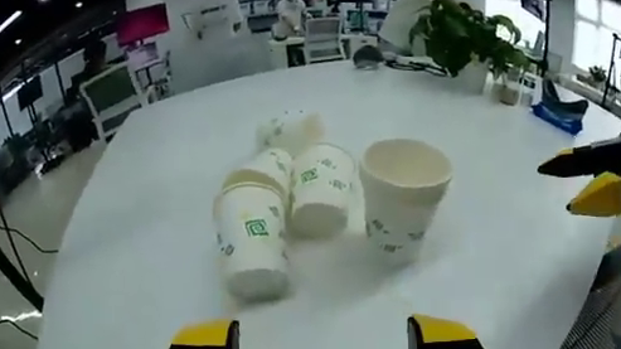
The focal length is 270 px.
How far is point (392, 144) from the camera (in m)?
0.23
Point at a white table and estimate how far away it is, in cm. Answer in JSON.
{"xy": [515, 261], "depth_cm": 22.0}
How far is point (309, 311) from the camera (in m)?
0.21
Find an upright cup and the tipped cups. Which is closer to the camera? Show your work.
Upright cup: at (404, 195), depth ≈ 17.6 cm
Tipped cups: at (253, 237), depth ≈ 20.0 cm
Comparison: 17.6 < 20.0
Closer: upright cup
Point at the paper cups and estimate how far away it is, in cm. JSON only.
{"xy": [316, 195], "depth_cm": 24.2}
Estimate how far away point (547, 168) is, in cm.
20.8
